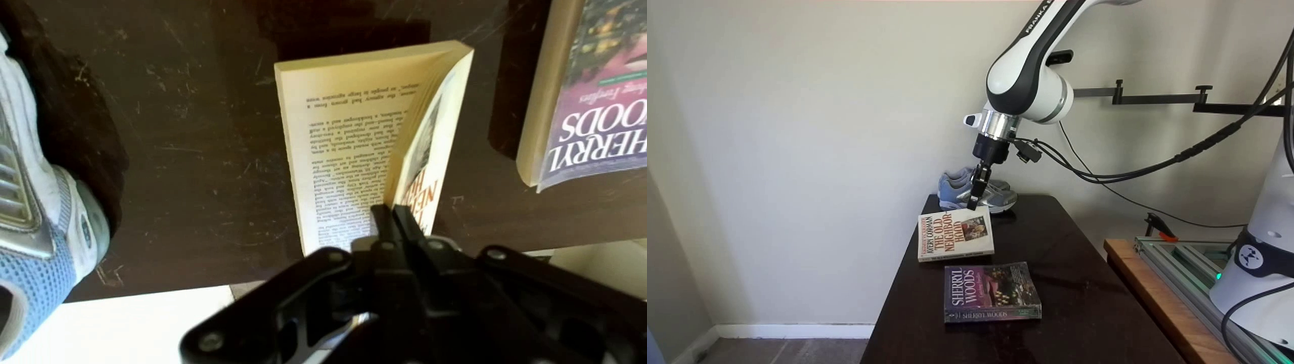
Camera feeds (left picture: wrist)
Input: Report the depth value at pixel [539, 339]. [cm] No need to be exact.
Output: Approximately 8cm
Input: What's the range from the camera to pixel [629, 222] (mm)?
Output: Approximately 347mm
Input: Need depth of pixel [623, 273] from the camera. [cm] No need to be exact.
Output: Approximately 120cm
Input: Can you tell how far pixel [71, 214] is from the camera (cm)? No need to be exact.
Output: Approximately 25cm
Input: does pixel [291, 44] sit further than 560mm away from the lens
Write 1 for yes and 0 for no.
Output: 0
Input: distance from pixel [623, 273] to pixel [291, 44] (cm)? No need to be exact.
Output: Approximately 143cm
